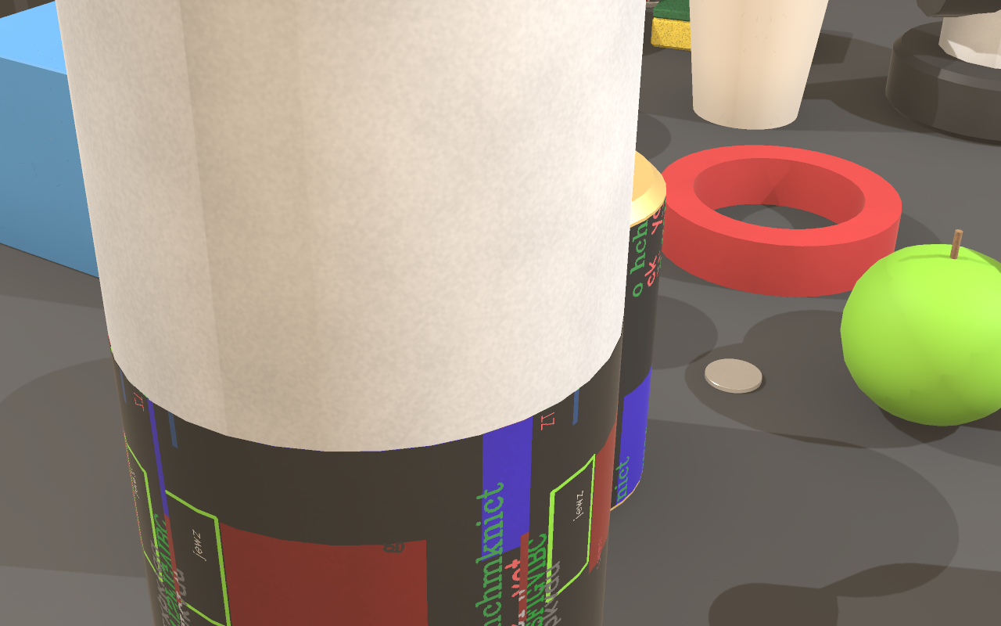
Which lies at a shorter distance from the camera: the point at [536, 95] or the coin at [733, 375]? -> The point at [536, 95].
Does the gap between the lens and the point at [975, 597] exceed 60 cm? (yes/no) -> No.
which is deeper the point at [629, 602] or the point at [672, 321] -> The point at [672, 321].
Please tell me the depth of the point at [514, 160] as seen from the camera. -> 17.3 cm.
